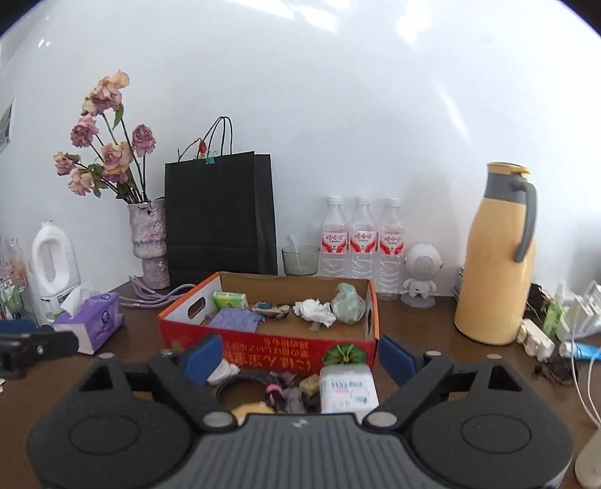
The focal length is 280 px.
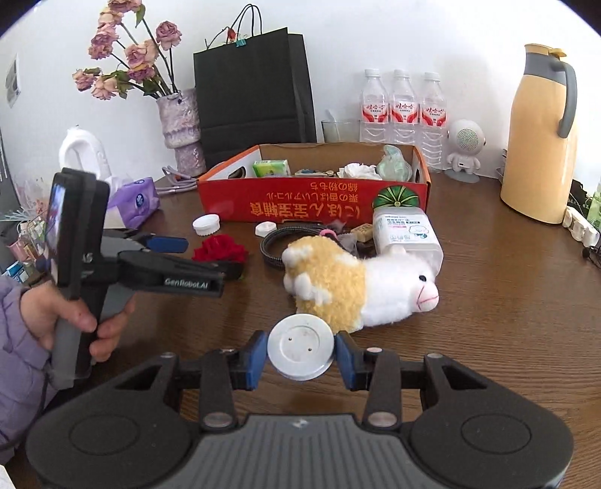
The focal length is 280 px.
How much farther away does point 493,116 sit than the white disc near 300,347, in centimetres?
Roughly 31.7 centimeters.
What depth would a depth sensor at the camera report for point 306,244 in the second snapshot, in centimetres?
Roughly 23.8 centimeters.
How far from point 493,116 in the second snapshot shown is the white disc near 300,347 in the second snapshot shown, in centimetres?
Roughly 65.7 centimeters.
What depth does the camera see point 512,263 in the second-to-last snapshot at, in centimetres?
Roughly 36.0 centimeters.
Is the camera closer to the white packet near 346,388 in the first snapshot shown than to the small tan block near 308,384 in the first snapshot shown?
Yep.
